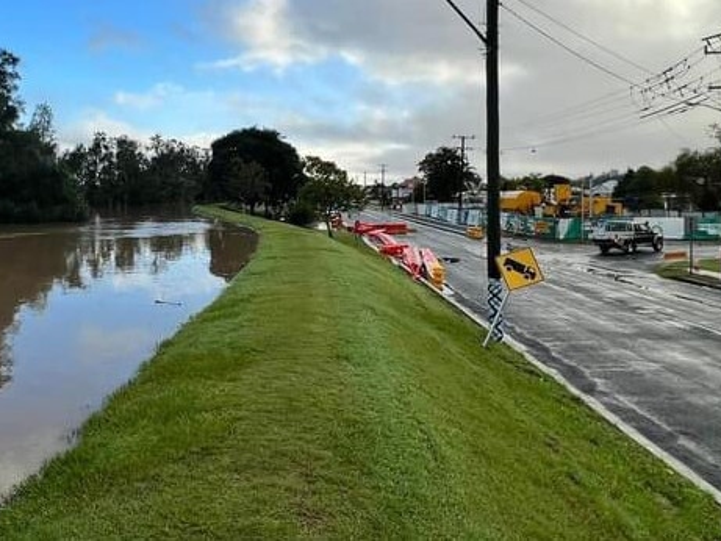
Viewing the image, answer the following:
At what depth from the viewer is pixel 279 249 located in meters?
40.7

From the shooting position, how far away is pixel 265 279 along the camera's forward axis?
82.8ft

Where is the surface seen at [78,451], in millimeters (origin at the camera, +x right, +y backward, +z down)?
(-2553, -8158, 1639)

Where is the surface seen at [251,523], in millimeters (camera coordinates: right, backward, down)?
(-704, -5801, 1623)

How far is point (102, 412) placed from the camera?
10066mm

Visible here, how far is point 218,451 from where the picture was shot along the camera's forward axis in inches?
294

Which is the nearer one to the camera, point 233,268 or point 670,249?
point 233,268

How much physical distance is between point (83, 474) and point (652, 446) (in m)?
7.28

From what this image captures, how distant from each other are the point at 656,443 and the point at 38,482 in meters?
7.83

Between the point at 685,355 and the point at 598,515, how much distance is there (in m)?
11.6

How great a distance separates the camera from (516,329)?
22.6m

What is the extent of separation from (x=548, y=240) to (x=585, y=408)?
2364 inches

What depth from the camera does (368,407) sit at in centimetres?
909

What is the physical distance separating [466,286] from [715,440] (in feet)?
72.5

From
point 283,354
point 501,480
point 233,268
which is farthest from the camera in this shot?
point 233,268

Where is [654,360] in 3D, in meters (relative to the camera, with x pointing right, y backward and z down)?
(5.85, -18.11, 1.79)

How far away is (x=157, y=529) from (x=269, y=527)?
0.72m

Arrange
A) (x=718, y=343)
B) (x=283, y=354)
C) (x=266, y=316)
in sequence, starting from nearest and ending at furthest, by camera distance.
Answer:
(x=283, y=354), (x=266, y=316), (x=718, y=343)

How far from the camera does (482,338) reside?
64.9ft

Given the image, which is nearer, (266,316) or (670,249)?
(266,316)

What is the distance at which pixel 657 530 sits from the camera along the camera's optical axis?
322 inches

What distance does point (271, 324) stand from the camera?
1508 cm

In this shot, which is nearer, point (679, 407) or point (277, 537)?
point (277, 537)
